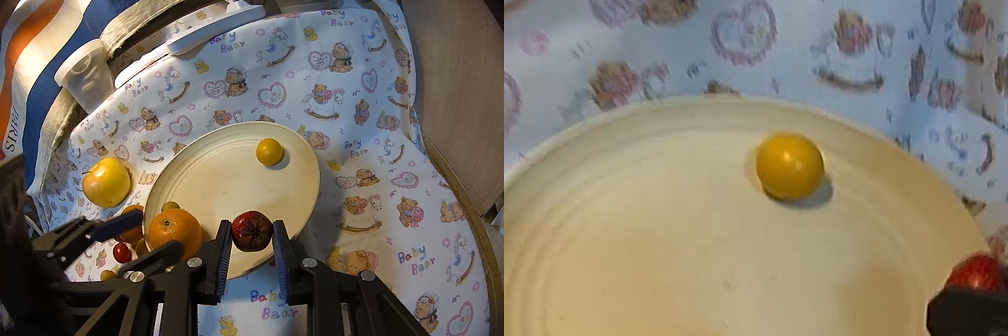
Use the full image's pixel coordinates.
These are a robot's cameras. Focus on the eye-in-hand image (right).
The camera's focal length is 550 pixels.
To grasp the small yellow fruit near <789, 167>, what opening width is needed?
3.0 cm
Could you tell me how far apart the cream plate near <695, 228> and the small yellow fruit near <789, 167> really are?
4.7 cm
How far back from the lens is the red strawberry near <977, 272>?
14.1 cm
